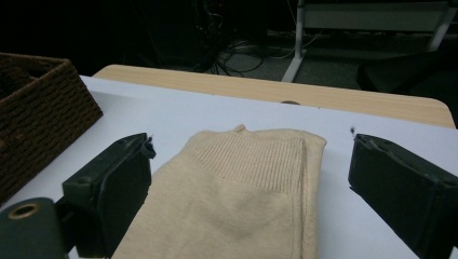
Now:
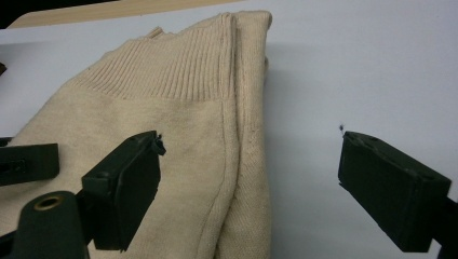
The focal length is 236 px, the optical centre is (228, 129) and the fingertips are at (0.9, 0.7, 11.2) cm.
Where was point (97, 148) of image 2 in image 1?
[207, 210]
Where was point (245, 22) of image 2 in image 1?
[309, 142]
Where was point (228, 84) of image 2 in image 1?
[297, 186]
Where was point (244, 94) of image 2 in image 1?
[306, 194]
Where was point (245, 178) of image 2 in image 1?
[306, 252]
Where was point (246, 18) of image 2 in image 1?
[310, 140]
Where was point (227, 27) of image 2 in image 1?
[300, 148]
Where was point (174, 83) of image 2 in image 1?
[261, 176]
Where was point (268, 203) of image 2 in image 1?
out of view
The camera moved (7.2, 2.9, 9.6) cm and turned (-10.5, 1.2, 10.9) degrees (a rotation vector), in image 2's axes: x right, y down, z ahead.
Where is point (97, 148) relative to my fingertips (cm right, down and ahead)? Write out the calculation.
Match in image 1: (207, 210)
Lens distortion: small
With the camera's turn undone = (207, 210) rotated by (10.5, -1.2, -10.9) degrees = (214, 167)
Parallax in x = 214 - 97 = 117 px
Pixels from centre = 214 - 228 = -14 px
Depth = (focal length * move right - pixels from centre * move ahead) / parallax = (236 * 7.2 - (-14) * 9.6) / 117 = (1699.2 - (-134.4)) / 117 = 1833.6 / 117 = 15.7 cm
Right of the camera = (x - centre x) * depth / focal length = (97 - 228) * 15.7 / 236 = -8.7 cm
Down from the camera = (y - centre y) * depth / focal length = (148 - 129) * 15.7 / 236 = 1.3 cm
Offset = (right, down, depth) - fingertips = (-8.7, 1.3, 15.7) - (0.9, 0.7, 11.2) = (-9.6, 0.6, 4.5) cm
Is that point where the fingertips would close? no
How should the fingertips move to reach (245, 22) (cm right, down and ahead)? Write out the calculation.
Match in image 1: (309, 142)
Lens distortion: small
With the camera's turn undone = (309, 142) rotated by (10.5, -1.2, -10.9) degrees = (301, 84)
Parallax in y = 84 - 22 = 62 px
Pixels from centre = 84 - 129 = -45 px
Depth = (focal length * move down - pixels from centre * move ahead) / parallax = (236 * 2.9 - (-45) * 9.6) / 62 = (684.4 - (-432)) / 62 = 1116.4 / 62 = 18.0 cm
Right of the camera = (x - centre x) * depth / focal length = (245 - 228) * 18.0 / 236 = 1.3 cm
Down from the camera = (y - centre y) * depth / focal length = (22 - 129) * 18.0 / 236 = -8.2 cm
Offset = (right, down, depth) - fingertips = (1.3, -8.2, 18.0) - (0.9, 0.7, 11.2) = (0.4, -8.9, 6.8) cm
Is that point where the fingertips would close? no
